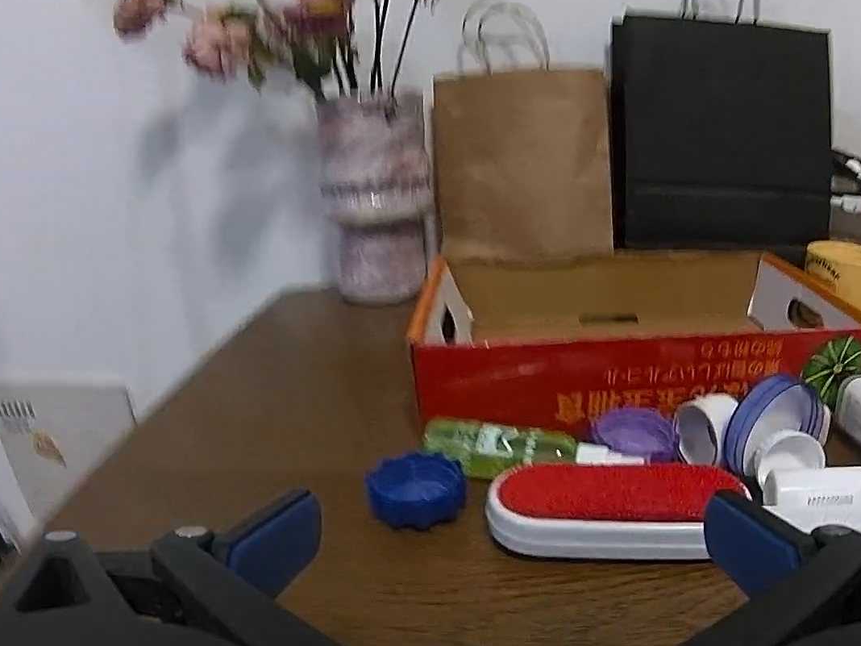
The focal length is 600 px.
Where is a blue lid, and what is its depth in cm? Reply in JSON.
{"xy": [416, 489], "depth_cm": 31.2}
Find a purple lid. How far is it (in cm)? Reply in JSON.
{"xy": [632, 435], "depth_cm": 35.8}
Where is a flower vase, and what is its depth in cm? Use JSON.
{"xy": [378, 213], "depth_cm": 64.1}
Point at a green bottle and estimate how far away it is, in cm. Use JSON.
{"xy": [503, 443], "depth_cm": 34.0}
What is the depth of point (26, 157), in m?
0.718
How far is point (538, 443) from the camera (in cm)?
33.6
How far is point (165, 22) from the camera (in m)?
0.661
